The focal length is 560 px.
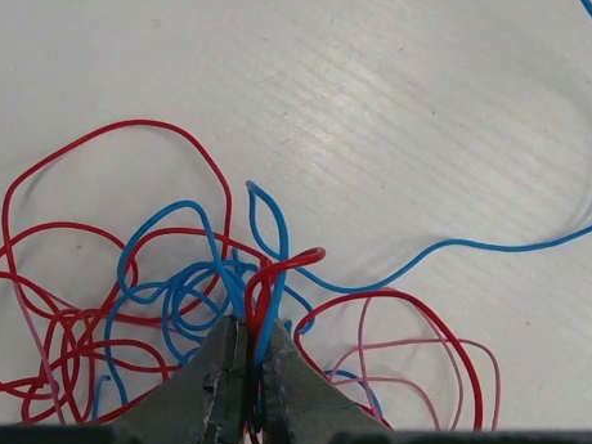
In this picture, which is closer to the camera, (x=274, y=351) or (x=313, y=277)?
(x=274, y=351)

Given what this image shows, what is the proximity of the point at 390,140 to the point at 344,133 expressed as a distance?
0.055 ft

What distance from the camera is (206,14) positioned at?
19.8 centimetres

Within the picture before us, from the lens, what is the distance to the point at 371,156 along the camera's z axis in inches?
8.07

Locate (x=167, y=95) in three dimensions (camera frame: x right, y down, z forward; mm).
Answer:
(-46, -45, 200)

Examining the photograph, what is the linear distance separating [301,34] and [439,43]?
1.91 inches

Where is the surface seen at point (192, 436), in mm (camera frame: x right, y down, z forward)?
(-13, 27, 69)

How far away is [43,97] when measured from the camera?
0.198 m

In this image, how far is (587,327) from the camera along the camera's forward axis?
0.705 ft

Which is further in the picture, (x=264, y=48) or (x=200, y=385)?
(x=264, y=48)

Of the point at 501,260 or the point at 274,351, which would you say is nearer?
the point at 274,351

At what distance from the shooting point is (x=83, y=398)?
0.202 meters

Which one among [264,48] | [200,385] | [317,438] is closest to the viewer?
[317,438]

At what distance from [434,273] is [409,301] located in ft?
0.045

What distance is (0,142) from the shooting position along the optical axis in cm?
19.8

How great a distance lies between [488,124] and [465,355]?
0.282 ft

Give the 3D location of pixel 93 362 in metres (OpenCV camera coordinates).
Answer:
(-0.076, 0.052, 0.202)

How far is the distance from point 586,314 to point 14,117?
0.224 m

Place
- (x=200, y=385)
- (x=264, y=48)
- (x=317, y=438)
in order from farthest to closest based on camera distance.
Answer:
(x=264, y=48), (x=200, y=385), (x=317, y=438)

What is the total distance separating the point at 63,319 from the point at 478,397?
160 mm

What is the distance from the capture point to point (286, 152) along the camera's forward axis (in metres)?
0.203

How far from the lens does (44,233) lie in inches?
7.92

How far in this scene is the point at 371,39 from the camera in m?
0.202
